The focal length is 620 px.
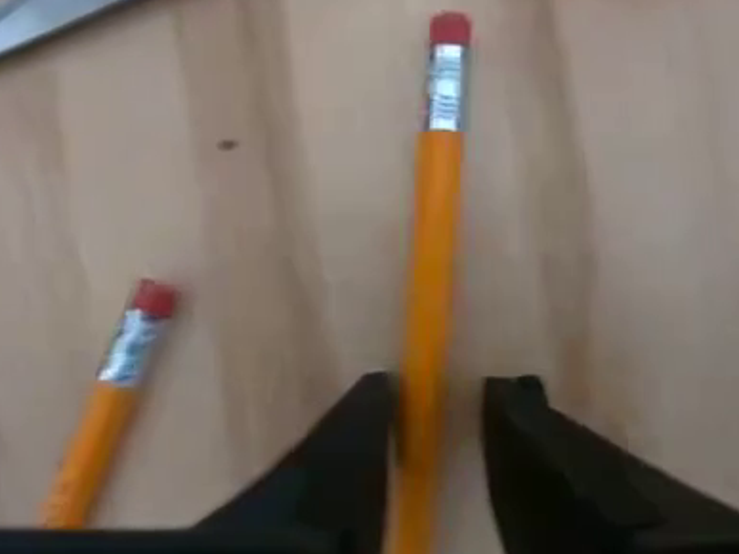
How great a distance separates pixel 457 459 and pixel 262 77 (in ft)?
0.250

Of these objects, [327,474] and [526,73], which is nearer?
[327,474]

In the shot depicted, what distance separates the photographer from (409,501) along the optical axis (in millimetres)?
105

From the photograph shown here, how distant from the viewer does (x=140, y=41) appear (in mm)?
113

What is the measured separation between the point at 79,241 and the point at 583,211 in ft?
0.305

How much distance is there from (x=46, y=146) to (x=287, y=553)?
10.8 cm

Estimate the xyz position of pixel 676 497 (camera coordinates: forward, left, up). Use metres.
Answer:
(0.063, -0.032, -0.023)

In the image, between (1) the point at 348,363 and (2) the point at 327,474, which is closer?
(2) the point at 327,474

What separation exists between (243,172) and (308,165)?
0.012m

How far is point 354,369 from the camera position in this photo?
0.114 meters

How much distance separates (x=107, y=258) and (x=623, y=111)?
96mm

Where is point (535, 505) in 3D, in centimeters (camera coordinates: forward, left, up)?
(7.6, -2.1, -2.9)

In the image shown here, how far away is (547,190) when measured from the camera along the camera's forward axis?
0.347 ft

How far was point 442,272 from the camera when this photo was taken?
105 mm

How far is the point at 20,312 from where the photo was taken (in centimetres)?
12.1

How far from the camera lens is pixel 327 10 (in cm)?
10.9

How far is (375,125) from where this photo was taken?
10.9cm

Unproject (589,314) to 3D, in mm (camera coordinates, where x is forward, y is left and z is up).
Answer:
(106, -38, -6)

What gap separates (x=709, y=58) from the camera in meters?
0.101

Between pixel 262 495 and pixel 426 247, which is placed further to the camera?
pixel 426 247

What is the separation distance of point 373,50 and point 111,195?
5.5 centimetres
